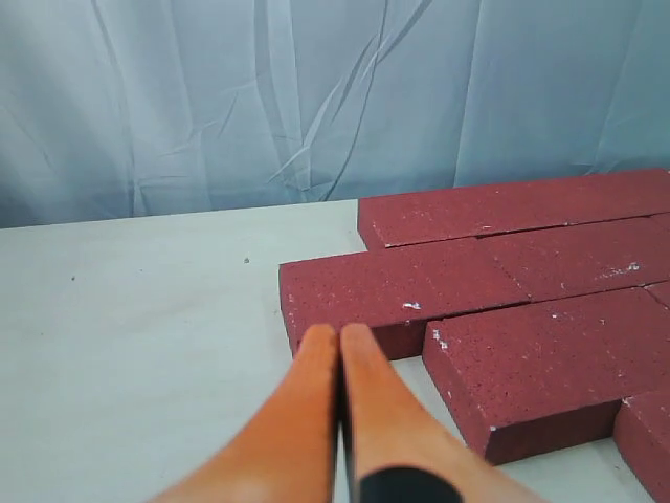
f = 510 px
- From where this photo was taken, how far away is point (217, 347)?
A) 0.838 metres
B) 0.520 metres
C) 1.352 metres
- B) 0.520 metres
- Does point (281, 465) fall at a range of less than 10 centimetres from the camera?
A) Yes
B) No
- A) Yes
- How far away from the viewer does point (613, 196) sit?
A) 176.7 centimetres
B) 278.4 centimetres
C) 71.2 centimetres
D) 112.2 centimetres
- C) 71.2 centimetres
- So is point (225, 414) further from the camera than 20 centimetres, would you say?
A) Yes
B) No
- A) Yes
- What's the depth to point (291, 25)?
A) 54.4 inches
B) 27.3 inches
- B) 27.3 inches
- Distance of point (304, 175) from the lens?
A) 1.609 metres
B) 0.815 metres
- B) 0.815 metres
